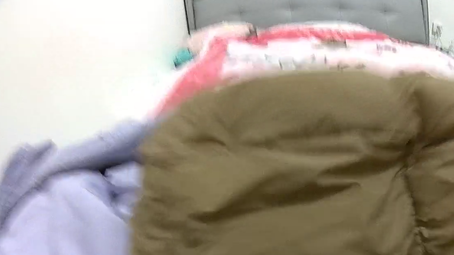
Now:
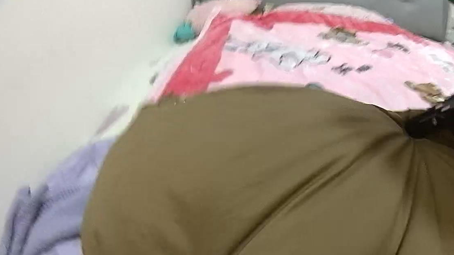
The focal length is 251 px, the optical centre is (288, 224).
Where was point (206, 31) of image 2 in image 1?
[204, 52]
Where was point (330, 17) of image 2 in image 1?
[320, 31]
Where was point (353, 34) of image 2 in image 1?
[344, 43]
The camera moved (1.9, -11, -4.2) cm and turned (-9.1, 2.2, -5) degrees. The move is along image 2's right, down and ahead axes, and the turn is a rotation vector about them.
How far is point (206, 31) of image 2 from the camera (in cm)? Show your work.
Same point in image 1: (204, 52)
Lens distortion: too large to triangulate
Estimated depth ~ 71.5 cm
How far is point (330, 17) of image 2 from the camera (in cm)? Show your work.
Same point in image 1: (320, 31)
Lens distortion: too large to triangulate
Estimated depth ~ 80.6 cm
